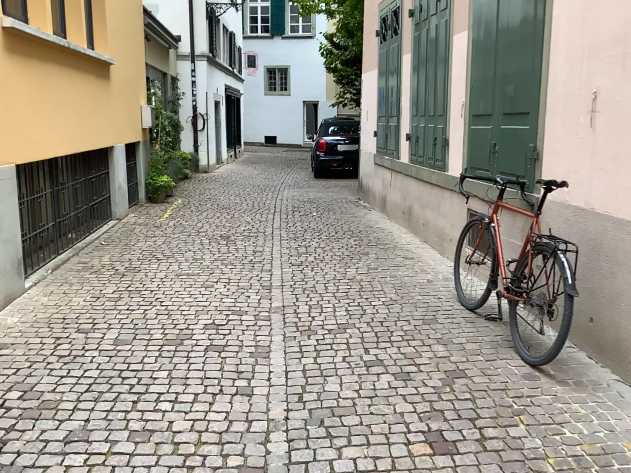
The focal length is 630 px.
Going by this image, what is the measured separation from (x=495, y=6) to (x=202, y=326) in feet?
10.9

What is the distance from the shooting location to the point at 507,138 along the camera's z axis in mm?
4871

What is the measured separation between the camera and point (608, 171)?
353 cm

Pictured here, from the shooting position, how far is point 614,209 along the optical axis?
3483 millimetres

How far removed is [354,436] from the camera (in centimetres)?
294

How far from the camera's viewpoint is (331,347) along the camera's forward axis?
408 cm

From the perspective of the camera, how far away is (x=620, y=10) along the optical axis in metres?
3.41

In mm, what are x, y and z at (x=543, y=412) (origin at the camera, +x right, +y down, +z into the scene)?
(1124, 871, 3109)

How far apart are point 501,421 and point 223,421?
1341 mm

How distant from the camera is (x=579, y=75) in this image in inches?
151

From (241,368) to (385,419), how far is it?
1.00 metres

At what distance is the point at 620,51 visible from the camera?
11.2ft

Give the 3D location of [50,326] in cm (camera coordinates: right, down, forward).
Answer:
(-181, 61, 436)

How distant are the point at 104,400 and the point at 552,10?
3632mm

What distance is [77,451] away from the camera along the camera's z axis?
2.77 metres

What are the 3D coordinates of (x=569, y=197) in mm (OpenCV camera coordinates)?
(1610, -243, 3982)

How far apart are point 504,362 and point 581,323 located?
0.55 m
